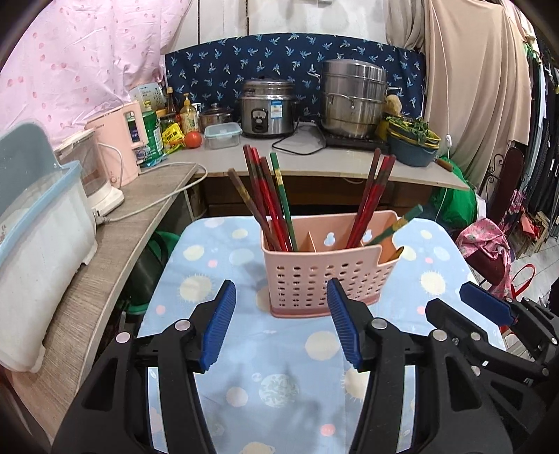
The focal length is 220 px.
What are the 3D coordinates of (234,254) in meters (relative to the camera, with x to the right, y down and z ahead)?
(-0.091, 0.055, 0.421)

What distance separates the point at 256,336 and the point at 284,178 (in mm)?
564

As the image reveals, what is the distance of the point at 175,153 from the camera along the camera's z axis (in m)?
0.786

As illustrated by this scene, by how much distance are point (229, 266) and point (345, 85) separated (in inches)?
28.82

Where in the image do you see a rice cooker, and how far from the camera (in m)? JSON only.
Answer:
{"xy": [267, 108], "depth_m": 0.769}

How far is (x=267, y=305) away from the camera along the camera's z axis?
0.331 m

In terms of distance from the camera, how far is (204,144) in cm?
85.0

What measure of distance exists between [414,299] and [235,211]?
72.5cm

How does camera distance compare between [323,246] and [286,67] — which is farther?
[286,67]

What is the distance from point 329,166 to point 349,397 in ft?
2.037

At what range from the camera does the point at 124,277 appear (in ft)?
0.969

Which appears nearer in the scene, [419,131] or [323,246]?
[323,246]

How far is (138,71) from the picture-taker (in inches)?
25.50

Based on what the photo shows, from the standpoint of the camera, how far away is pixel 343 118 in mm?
734

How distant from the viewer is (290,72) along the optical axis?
0.895 metres

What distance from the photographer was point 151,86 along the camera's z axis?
2.619ft

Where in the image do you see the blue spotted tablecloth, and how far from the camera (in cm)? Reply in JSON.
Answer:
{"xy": [280, 384], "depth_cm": 23.1}

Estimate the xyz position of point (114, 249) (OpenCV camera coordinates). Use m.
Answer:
(-0.331, 0.045, 0.332)

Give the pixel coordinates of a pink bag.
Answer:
(489, 251)

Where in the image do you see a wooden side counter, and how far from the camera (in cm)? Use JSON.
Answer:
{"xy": [105, 251], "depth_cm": 32.6}

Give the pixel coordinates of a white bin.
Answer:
(38, 251)

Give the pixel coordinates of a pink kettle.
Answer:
(119, 146)

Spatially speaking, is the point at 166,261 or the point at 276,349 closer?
the point at 276,349
